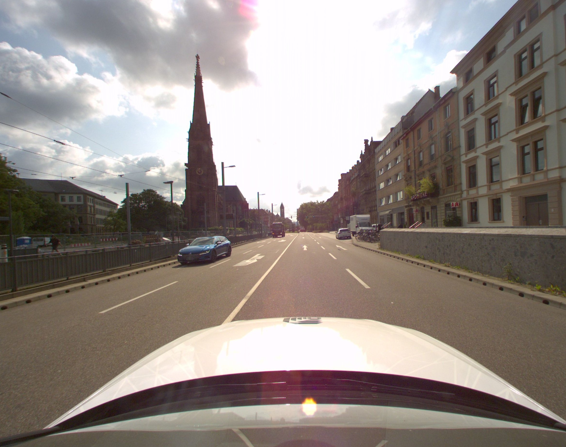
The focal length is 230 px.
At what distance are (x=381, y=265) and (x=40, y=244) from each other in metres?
10.1

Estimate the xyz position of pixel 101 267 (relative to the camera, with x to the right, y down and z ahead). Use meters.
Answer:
(-7.09, 1.70, 9.66)

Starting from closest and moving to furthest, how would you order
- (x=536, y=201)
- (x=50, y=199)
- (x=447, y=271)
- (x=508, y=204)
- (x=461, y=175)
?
1. (x=447, y=271)
2. (x=536, y=201)
3. (x=508, y=204)
4. (x=461, y=175)
5. (x=50, y=199)

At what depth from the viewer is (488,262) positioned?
631cm

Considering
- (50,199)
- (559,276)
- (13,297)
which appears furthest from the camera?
(50,199)

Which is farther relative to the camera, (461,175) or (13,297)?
(461,175)

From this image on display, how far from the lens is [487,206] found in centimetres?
1977

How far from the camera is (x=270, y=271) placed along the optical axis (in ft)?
29.4

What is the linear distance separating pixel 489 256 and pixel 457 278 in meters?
1.01

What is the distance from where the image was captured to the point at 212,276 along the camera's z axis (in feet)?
29.0

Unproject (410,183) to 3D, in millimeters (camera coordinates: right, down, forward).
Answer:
(18908, -5754, 33357)

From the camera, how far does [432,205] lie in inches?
1109

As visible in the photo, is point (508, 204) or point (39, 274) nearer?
point (39, 274)

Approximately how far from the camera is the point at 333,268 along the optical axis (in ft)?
30.2

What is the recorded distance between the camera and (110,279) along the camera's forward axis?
9357mm

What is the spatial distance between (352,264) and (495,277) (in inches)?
191

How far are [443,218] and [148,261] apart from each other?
26.8 meters

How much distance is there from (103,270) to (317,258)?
30.5ft

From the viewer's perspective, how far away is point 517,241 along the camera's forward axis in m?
5.37

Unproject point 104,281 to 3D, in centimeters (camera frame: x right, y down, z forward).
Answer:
(-653, 213, 906)

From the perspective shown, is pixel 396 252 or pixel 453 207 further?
pixel 453 207

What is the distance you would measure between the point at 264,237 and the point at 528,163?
4049 cm

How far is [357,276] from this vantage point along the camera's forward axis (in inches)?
291
